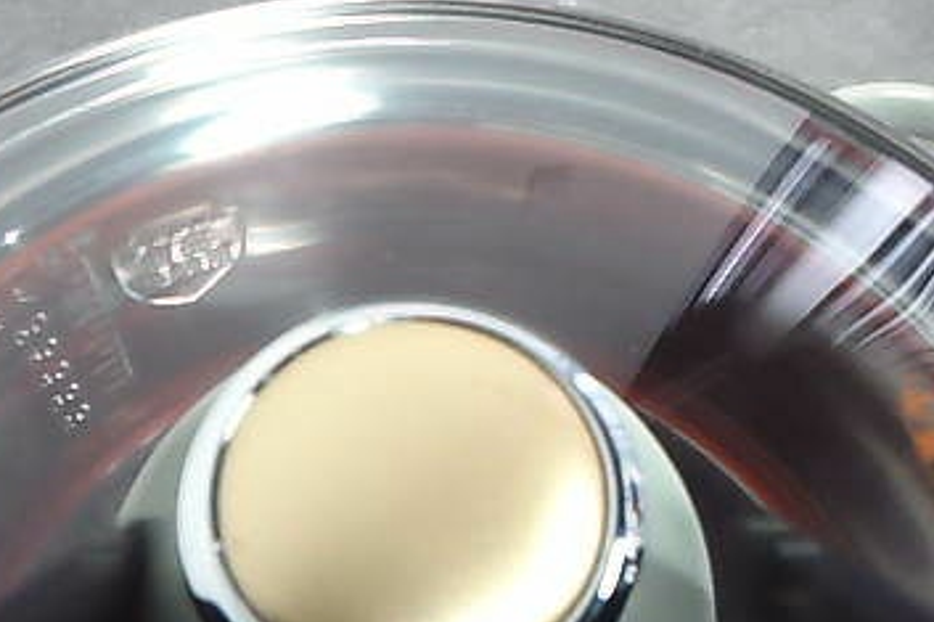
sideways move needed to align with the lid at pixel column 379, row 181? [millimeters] Maybe 13 mm left.
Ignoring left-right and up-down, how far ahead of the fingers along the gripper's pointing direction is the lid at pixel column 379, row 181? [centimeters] The lid at pixel column 379, row 181 is 10 cm ahead.
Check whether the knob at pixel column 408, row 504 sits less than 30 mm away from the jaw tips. Yes
